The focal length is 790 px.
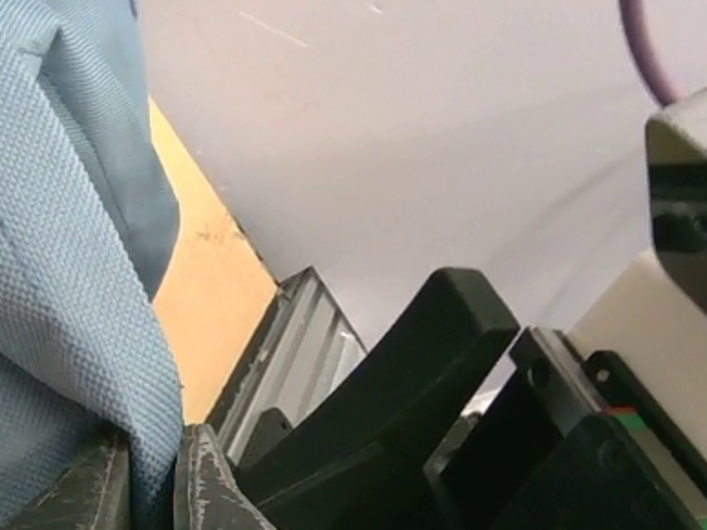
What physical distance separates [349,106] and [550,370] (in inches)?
19.88

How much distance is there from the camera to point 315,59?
2.098 feet

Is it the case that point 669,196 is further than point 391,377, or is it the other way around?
point 391,377

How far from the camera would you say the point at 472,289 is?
0.562ft

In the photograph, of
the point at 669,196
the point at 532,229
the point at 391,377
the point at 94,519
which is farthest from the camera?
the point at 532,229

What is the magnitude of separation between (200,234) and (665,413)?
0.465 metres

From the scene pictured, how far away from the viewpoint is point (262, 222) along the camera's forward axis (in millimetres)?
707

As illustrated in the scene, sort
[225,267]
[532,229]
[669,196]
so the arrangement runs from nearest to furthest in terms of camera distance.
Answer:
1. [669,196]
2. [225,267]
3. [532,229]

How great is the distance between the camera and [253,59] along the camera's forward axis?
25.41 inches

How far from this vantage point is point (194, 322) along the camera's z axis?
20.72 inches

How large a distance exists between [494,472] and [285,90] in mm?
512

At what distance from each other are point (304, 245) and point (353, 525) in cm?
53.2

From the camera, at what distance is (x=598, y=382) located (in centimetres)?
16.8

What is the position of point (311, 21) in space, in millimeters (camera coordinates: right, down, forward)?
(-35, -189, 626)

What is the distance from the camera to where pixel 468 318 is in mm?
166

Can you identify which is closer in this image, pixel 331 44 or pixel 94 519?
pixel 94 519

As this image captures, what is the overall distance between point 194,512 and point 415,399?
0.265 feet

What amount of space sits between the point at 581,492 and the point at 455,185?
0.525m

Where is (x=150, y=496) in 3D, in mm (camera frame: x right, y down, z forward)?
(-26, 30, 98)

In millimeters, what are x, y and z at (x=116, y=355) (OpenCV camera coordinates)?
(-38, 15, 123)

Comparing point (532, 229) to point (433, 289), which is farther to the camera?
point (532, 229)

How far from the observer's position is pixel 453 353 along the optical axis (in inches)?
6.53

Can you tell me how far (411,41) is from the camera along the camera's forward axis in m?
0.624
